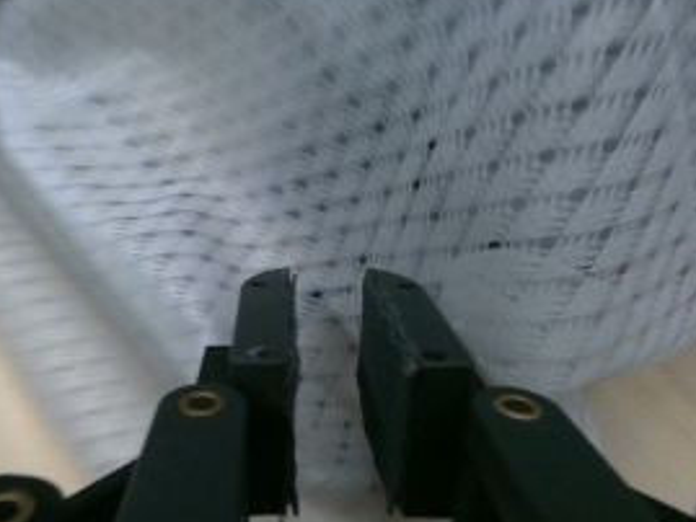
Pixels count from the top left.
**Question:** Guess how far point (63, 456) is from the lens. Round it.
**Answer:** 12 cm

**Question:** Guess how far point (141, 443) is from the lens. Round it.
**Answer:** 13 cm

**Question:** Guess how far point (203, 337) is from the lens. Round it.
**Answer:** 13 cm

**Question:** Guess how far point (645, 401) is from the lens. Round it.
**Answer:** 14 cm

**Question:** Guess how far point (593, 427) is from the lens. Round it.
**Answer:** 14 cm

